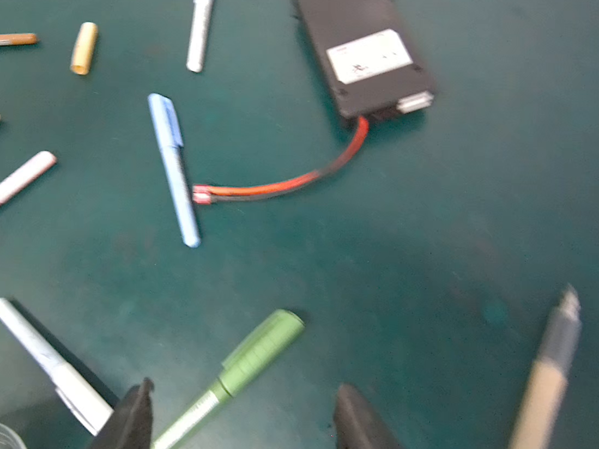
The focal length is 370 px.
<question>Taking 10 centimetres as the threshold, is the spot at [469, 239] beyond it from the camera?</question>
<answer>Yes.</answer>
<question>Estimate depth: the beige pen seen at [539, 401]. Answer in cm.</question>
<answer>21.4 centimetres.</answer>
<question>Give the depth of the dark green pen seen at [227, 384] relative to the camera. Answer in cm.</question>
<answer>22.0 centimetres.</answer>
<question>What's the range from the camera to the spot at [522, 436]? Answer in cm.</question>
<answer>21.1 centimetres.</answer>
<question>Work out how far the dark green pen seen at [227, 384] is from the spot at [522, 436]. Answer in cm.</question>
<answer>15.2 centimetres.</answer>
